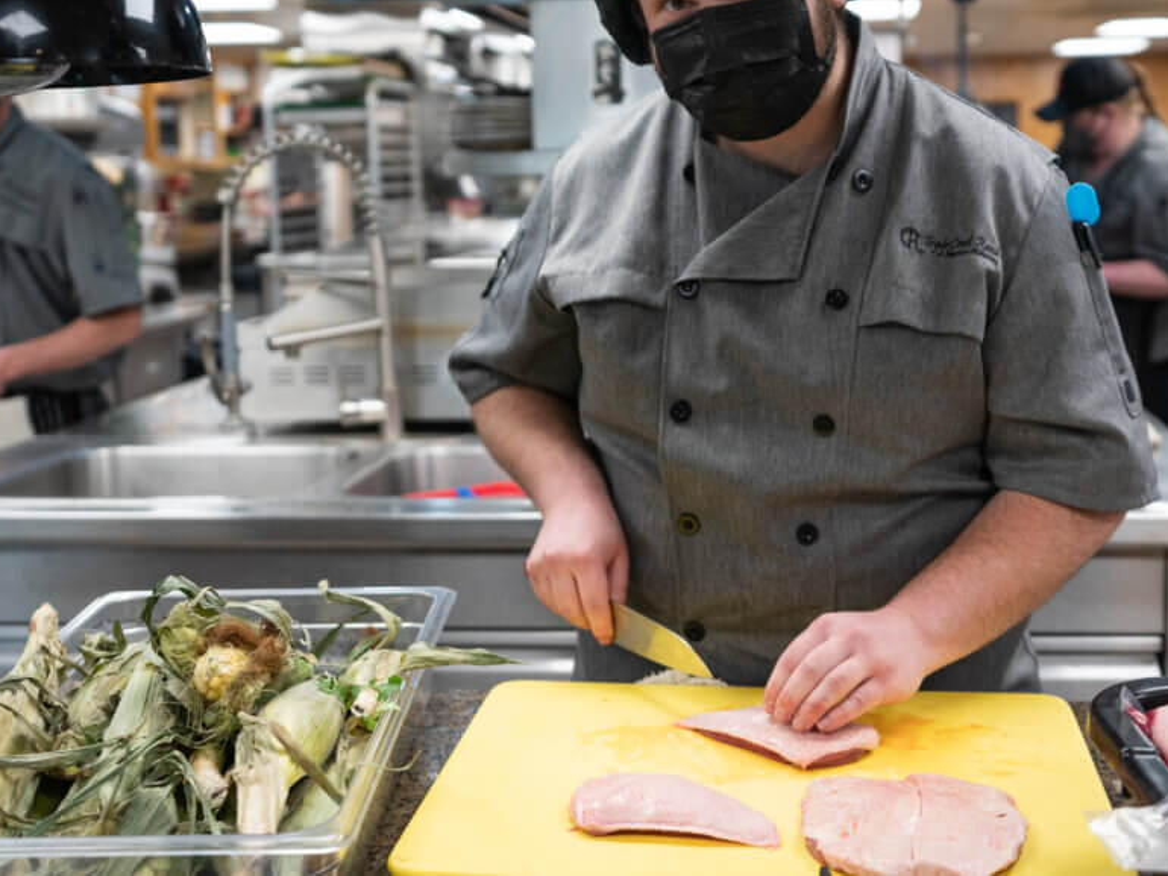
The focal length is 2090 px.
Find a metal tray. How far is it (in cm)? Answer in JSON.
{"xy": [1138, 746], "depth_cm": 157.1}
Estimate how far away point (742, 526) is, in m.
2.075
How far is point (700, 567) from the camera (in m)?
2.110
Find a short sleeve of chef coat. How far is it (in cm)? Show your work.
Pixel: (1062, 375)
Edges: (1038, 161), (1083, 508)
Size in pixels = √((1083 − 1038)² + (508 − 161)²) = 350 px
True size ≈ 33.4 cm
Distance from the camera = focal length × true size ÷ size in pixels = 2090 × 33.4 ÷ 350 = 199.4 cm
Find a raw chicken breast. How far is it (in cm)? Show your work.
Pixel: (666, 810)
Edges: (572, 796), (777, 826)
Size in pixels = √((777 − 572)² + (826 − 796)²) = 207 px
True size ≈ 16.7 cm
Distance from the camera = focal length × true size ÷ size in pixels = 2090 × 16.7 ÷ 207 = 168.6 cm
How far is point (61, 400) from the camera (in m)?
4.088
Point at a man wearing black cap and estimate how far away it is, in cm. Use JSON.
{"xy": [1139, 215], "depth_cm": 461.1}
